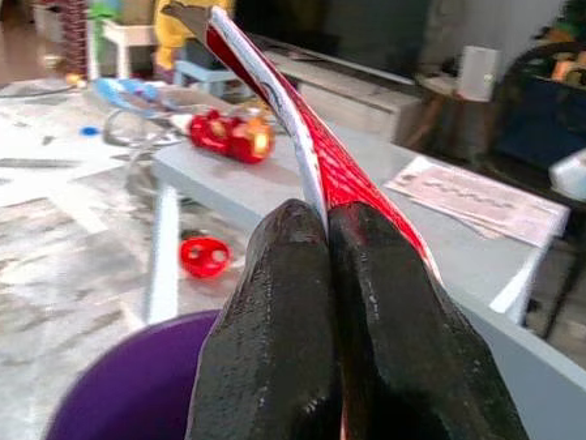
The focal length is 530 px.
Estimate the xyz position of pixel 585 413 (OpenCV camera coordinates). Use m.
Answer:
(0.226, 0.149, 0.432)

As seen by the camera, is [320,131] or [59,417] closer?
[320,131]

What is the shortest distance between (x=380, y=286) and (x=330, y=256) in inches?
0.47

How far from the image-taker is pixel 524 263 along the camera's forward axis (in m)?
0.91

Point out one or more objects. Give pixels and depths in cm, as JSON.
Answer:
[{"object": "strip", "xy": [291, 129], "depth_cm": 10.8}]

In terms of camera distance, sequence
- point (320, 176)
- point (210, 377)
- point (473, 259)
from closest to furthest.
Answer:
point (210, 377), point (320, 176), point (473, 259)

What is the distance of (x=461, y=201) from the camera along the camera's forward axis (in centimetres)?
106.9

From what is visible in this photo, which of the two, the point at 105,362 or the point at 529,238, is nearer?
the point at 105,362

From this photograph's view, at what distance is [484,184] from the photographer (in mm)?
1147

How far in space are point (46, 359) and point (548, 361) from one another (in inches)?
42.57

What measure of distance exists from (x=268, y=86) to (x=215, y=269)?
139.2 centimetres

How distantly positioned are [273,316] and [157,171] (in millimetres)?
1059

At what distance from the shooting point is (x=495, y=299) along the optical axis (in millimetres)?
817

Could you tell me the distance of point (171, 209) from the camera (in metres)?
1.13

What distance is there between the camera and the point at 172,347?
480 millimetres

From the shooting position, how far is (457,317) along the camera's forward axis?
0.07m

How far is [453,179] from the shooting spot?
3.788ft

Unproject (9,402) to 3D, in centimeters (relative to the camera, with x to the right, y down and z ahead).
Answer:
(-57.9, 37.2, 109.1)
